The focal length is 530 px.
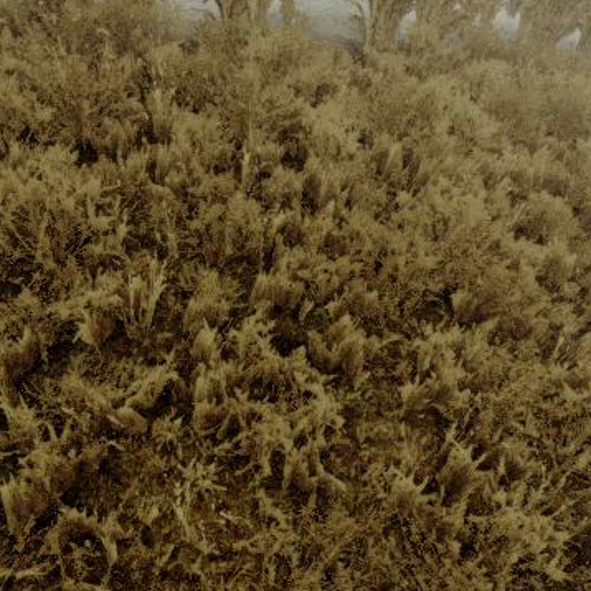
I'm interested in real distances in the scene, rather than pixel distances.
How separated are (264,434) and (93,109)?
2.65m

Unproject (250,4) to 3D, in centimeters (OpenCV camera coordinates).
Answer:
(-53, -347, 594)

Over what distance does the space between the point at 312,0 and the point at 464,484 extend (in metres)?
7.16

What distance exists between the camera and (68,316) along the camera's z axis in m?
3.10

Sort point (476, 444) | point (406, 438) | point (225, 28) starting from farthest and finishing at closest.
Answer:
point (225, 28), point (406, 438), point (476, 444)

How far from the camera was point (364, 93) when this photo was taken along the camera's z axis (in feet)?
18.8

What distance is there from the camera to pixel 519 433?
3037 millimetres

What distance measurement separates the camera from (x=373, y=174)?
453 cm

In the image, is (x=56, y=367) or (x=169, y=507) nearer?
(x=169, y=507)

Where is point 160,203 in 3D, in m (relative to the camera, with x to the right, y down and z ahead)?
(-0.97, -0.69, 3.90)

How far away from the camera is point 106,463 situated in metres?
2.87

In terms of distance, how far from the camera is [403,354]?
356cm

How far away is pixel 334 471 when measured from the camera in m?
3.03

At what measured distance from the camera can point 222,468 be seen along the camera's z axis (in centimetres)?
292

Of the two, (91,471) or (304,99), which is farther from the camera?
(304,99)

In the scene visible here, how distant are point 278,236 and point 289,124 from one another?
5.64 feet

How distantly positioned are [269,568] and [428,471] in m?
1.09

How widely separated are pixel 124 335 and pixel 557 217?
11.5ft

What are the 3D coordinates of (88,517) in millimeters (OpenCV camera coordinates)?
(-947, 1008, 2709)

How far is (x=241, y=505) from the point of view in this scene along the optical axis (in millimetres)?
2847

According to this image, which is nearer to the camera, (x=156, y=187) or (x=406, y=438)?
(x=406, y=438)

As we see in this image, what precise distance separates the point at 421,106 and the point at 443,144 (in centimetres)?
42

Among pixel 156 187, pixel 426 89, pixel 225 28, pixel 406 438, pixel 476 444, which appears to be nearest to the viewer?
pixel 476 444
